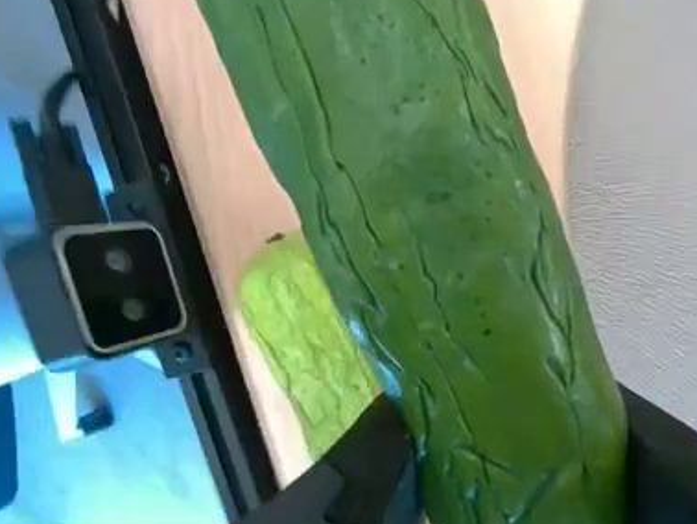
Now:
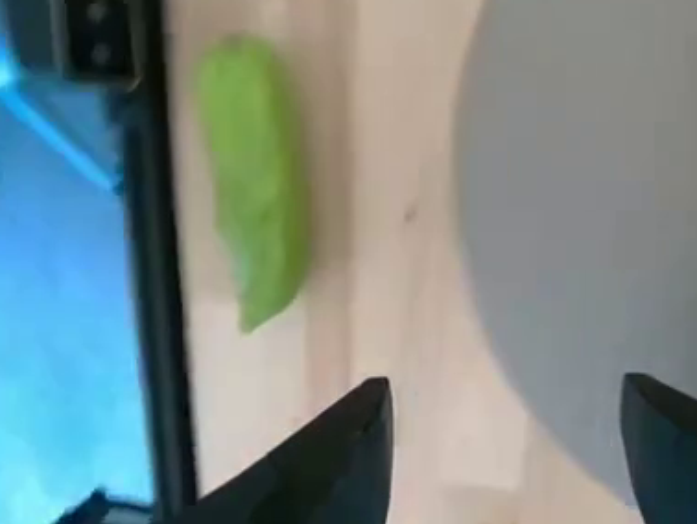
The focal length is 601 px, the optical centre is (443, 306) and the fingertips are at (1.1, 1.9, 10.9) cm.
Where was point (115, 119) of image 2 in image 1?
[171, 369]
